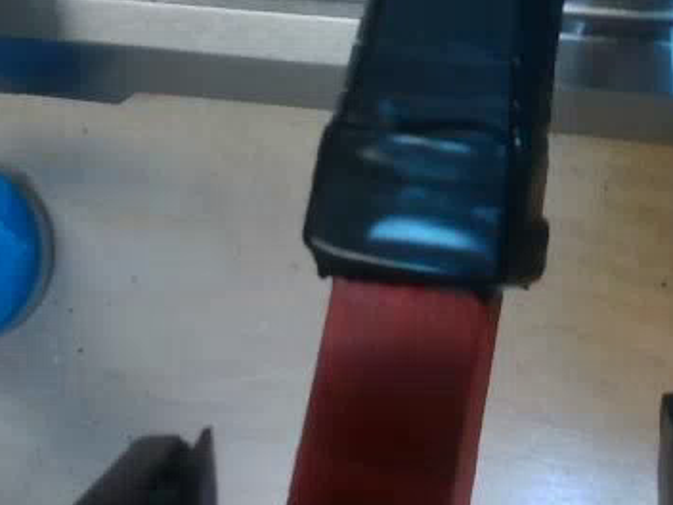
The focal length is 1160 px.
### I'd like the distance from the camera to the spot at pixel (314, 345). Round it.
12 in.

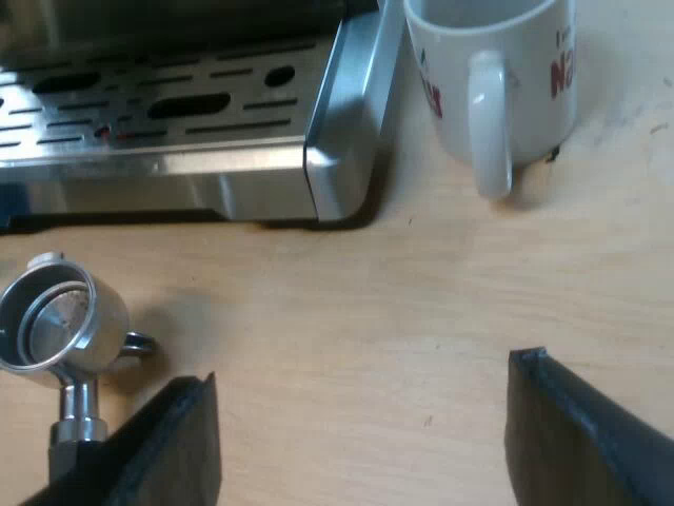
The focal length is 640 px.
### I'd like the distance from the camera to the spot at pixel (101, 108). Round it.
16 in.

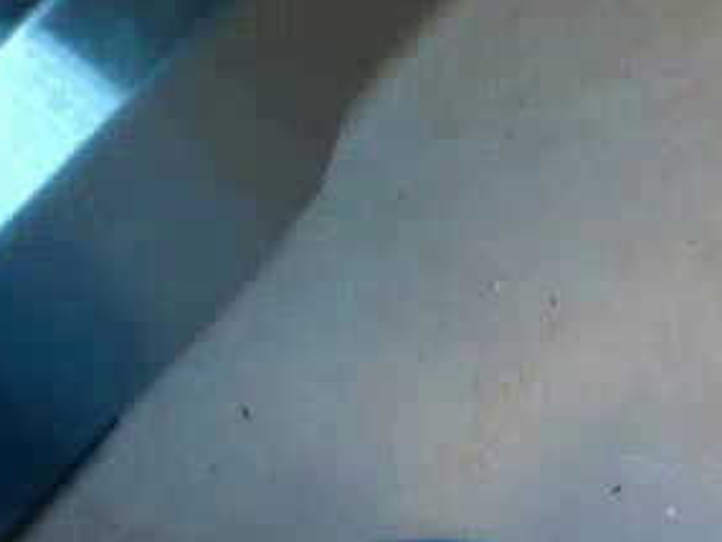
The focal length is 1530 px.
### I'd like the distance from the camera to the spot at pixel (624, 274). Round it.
7 in.

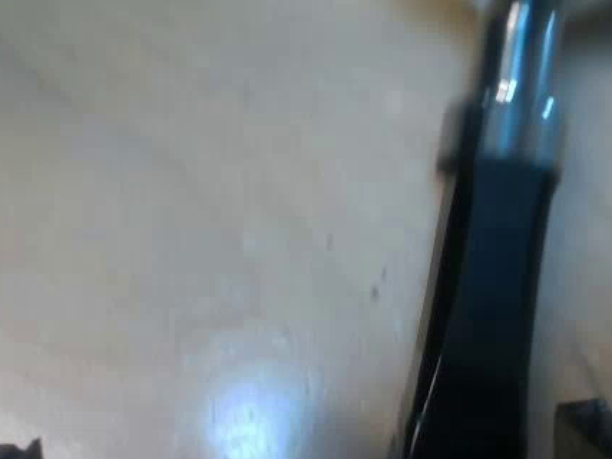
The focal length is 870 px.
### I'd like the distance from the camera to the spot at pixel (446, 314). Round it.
7 in.

